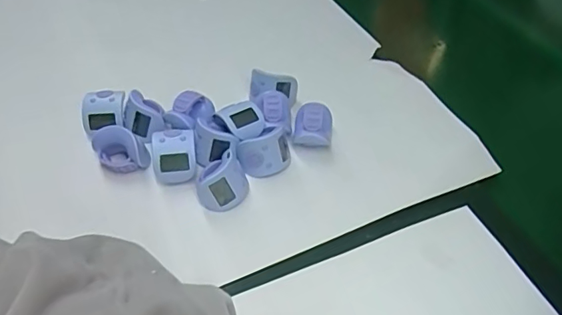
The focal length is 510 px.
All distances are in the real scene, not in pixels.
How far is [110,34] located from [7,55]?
18.3cm

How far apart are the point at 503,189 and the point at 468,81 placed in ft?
1.59

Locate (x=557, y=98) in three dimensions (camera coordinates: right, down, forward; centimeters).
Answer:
(97.3, -21.0, 180.0)

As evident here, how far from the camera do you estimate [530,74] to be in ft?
5.88

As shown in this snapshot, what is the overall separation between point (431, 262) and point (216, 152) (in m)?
0.17

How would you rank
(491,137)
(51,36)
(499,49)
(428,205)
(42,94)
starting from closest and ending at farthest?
(428,205)
(51,36)
(42,94)
(499,49)
(491,137)

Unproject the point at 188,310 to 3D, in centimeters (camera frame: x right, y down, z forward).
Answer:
(-4.2, 6.9, 22.9)

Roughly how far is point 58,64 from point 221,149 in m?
0.70

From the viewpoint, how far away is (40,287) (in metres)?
0.24

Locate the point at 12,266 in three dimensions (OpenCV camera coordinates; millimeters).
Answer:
(-131, 53, 249)

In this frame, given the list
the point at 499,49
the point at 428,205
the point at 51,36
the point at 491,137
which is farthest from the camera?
the point at 491,137

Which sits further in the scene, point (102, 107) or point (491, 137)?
point (491, 137)

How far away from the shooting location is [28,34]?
0.89m

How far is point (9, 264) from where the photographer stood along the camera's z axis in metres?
0.25

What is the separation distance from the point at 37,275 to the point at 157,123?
0.583ft

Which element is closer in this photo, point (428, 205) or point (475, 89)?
point (428, 205)

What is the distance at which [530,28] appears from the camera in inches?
66.65

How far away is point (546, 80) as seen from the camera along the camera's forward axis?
5.832 feet

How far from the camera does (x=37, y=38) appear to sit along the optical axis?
900 mm

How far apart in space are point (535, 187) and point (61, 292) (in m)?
2.03

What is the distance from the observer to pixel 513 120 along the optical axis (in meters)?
1.93

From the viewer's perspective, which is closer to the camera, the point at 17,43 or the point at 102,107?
the point at 102,107

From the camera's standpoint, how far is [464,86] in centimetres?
196.5
